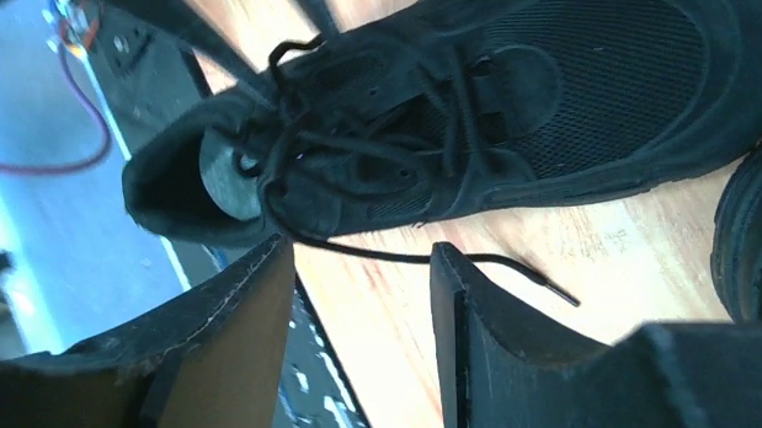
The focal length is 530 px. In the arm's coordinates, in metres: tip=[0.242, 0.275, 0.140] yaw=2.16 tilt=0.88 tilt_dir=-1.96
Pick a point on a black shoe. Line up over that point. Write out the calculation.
Black shoe: at (584, 75)
Going straight down, the gripper lands at: (449, 208)
Error right in the picture ≈ 0.046 m
Error up in the picture ≈ 0.047 m
Picture right, in the arm's axes = (cos(yaw), sin(yaw)) = (cos(2.16), sin(2.16)) = (-0.556, 0.831)
Picture up, in the arm's axes = (-sin(yaw), cos(yaw)) = (-0.831, -0.556)
Move = error right × picture right + error up × picture up = 0.046 × (-0.556, 0.831) + 0.047 × (-0.831, -0.556) = (-0.065, 0.012) m
Goal = tip + move = (0.242, 0.275) + (-0.065, 0.012) = (0.177, 0.287) m
Distance to move = √((-0.065)² + 0.012²) = 0.066 m
Lined up before moving (within 0.02 m)? 0.066 ≥ 0.02, so no
